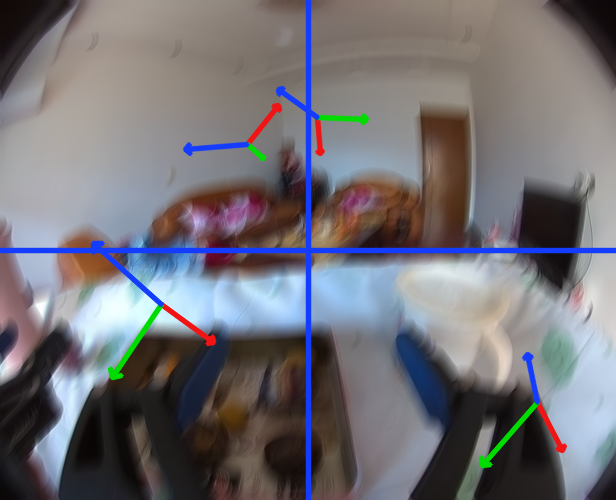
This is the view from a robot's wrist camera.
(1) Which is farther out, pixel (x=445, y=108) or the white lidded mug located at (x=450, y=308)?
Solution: pixel (x=445, y=108)
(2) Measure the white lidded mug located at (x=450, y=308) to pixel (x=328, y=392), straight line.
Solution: approx. 12cm
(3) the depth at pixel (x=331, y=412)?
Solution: approx. 17cm
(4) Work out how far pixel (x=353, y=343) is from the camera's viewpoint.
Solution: approx. 24cm
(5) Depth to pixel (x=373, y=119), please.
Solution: approx. 347cm
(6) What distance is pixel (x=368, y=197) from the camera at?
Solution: approx. 326cm
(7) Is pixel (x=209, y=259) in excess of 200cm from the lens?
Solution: no
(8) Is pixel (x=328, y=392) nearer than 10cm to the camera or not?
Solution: no
